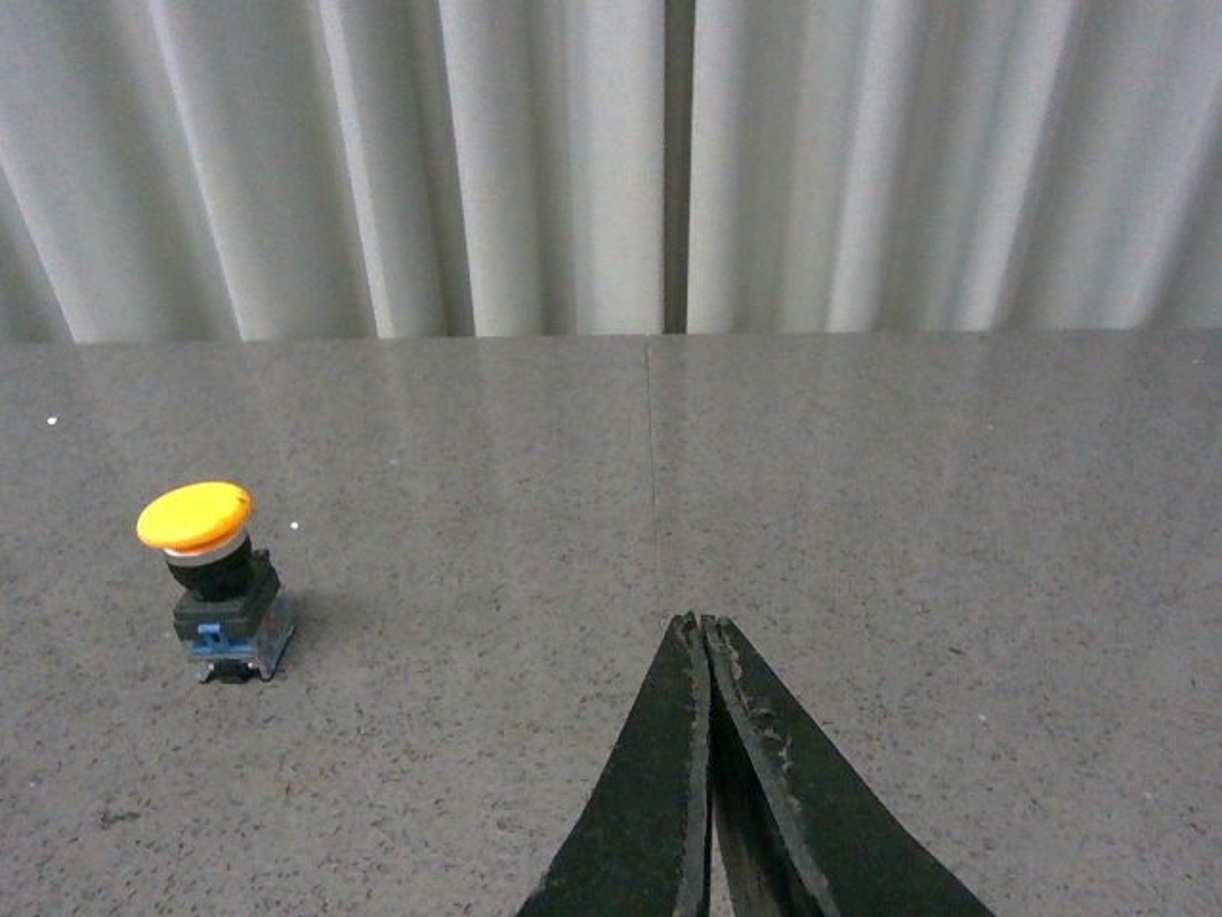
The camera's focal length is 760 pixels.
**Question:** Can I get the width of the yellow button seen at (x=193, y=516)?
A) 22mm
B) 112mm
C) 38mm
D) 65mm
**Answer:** C)

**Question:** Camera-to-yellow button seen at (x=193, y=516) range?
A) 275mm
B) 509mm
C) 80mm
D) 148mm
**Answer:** A)

